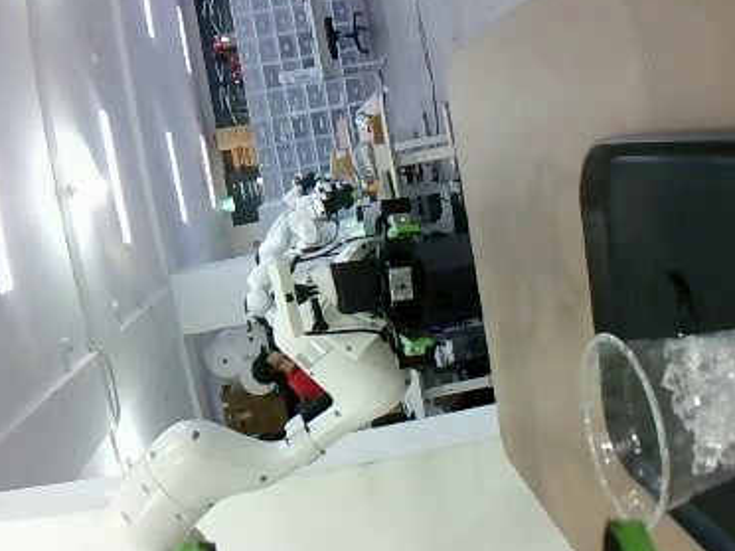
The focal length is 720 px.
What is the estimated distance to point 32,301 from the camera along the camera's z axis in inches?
129.58

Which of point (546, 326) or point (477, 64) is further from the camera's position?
point (477, 64)

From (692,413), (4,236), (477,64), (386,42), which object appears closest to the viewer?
(692,413)

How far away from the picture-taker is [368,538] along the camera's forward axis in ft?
6.227

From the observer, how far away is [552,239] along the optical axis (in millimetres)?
668

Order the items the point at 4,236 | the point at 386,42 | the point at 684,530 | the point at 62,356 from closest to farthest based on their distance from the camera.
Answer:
1. the point at 684,530
2. the point at 4,236
3. the point at 62,356
4. the point at 386,42

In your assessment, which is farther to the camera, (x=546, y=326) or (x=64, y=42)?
(x=64, y=42)

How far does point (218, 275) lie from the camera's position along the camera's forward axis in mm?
5636

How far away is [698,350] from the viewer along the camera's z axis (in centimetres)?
29.4

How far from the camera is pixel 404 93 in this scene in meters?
5.501

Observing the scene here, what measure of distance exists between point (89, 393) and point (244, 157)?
3358mm

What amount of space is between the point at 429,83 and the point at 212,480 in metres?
4.144

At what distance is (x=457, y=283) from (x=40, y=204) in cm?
234.2

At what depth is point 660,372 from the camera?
0.281 m

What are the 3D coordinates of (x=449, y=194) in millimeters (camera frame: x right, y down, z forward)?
(459, -456, 3938)

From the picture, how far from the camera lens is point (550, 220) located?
2.187 ft

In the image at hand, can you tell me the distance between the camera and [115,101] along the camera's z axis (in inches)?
194.50

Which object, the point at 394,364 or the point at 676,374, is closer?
the point at 676,374

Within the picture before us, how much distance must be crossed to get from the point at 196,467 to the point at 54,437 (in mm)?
2851

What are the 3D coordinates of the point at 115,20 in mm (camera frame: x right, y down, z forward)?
(-1981, -2049, 5148)

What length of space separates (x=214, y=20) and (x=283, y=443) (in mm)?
6617

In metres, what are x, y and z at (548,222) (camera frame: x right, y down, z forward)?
(0.176, -0.053, 0.674)

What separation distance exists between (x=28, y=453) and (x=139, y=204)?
266.2 cm
